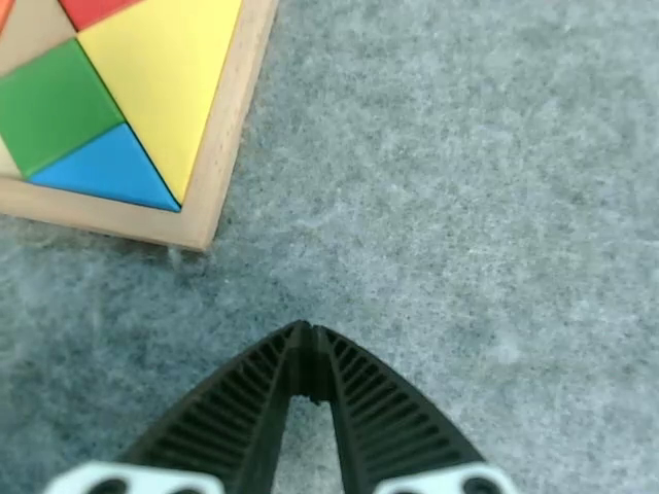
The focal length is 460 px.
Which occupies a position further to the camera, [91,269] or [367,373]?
[91,269]

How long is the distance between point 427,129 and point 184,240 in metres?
0.09

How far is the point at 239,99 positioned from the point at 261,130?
0.01 meters

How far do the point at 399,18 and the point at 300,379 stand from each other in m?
0.13

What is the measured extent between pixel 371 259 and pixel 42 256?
10.2 centimetres

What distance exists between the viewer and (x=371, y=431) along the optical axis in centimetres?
8.8

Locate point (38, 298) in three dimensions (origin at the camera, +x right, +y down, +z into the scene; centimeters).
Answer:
(-9.1, 1.6, 14.1)

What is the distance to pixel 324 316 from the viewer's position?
14.2 cm

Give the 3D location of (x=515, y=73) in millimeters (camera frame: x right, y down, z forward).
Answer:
(60, -60, 161)

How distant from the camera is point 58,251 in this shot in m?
0.14

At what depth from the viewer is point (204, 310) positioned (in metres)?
0.14

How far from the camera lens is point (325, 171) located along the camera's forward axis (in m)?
0.15

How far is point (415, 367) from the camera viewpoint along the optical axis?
139 millimetres

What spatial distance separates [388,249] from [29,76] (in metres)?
0.13

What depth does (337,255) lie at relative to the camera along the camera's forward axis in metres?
0.15

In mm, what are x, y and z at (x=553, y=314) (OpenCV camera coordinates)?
(66, 21, 144)

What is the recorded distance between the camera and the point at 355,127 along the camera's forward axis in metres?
0.16

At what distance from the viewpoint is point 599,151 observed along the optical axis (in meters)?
0.15

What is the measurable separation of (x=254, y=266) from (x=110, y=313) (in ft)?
0.15

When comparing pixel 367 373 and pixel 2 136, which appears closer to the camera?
pixel 367 373

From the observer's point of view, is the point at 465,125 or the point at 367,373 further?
the point at 465,125
